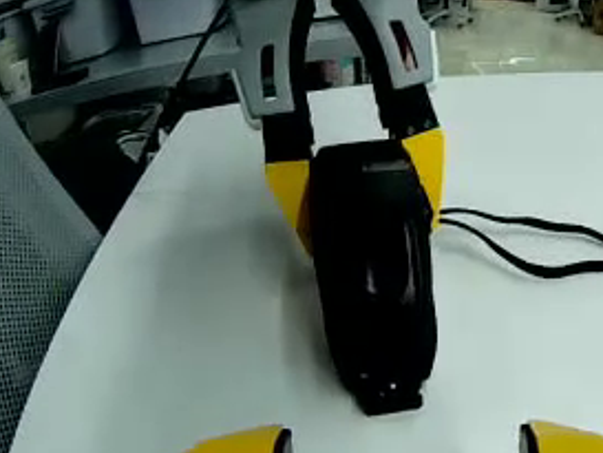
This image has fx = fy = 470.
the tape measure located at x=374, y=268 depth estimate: 6 in
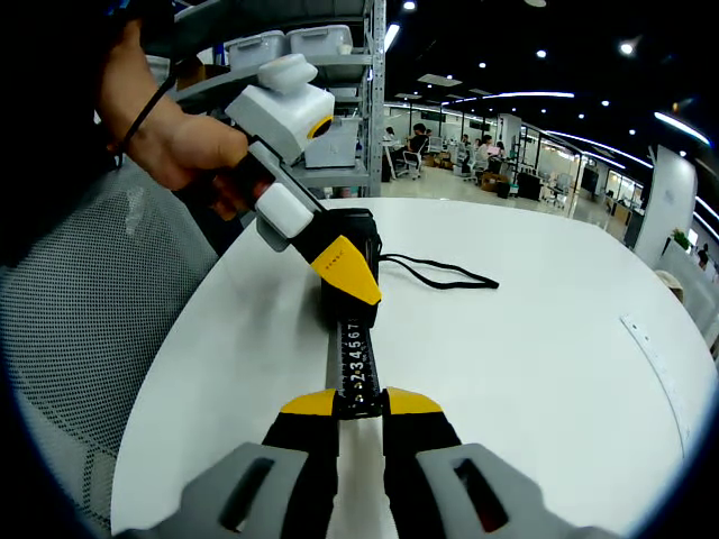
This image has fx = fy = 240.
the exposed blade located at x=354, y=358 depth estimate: 5 in
